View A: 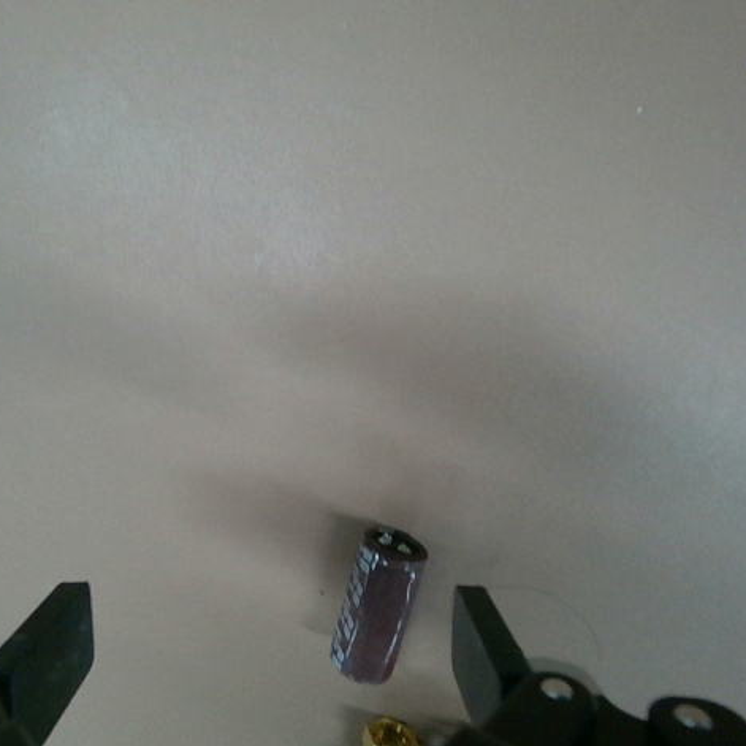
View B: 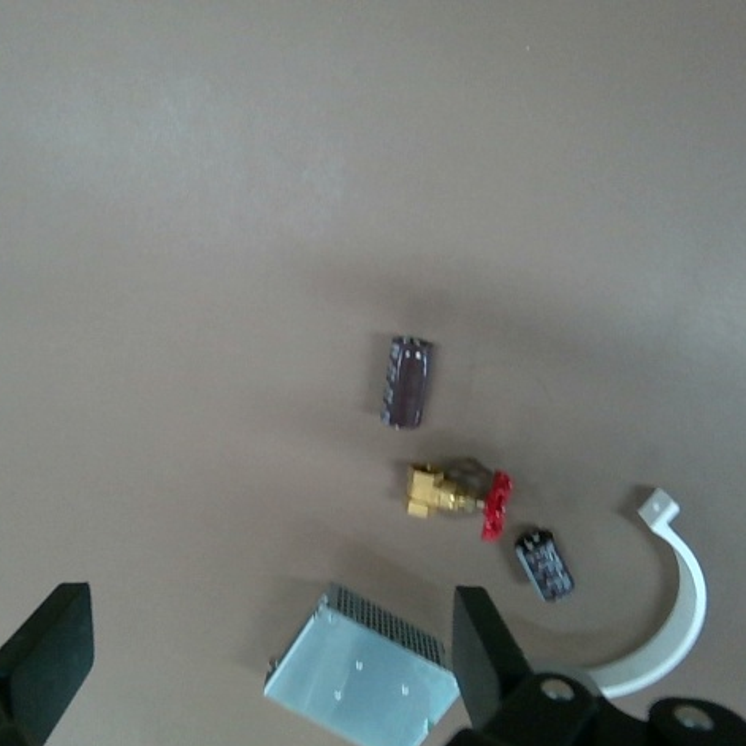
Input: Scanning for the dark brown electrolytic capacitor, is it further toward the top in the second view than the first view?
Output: yes
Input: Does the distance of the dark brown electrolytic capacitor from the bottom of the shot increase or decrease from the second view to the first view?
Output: decrease
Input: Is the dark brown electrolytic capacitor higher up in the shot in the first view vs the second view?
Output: no
